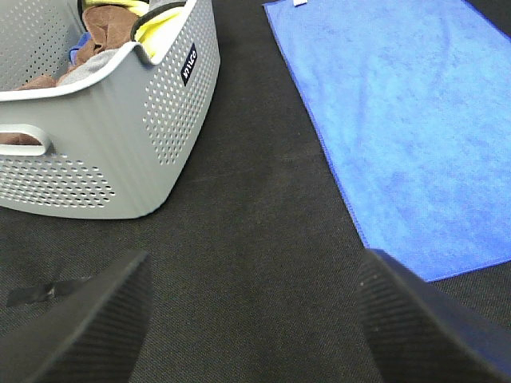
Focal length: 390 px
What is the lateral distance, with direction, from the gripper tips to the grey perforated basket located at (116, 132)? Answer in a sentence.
With respect to the gripper tips, the lateral displacement of the grey perforated basket is 117 mm left.

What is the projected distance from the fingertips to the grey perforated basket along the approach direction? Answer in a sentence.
Projected onto the approach axis, the distance from the fingertips to the grey perforated basket comes to 236 mm.

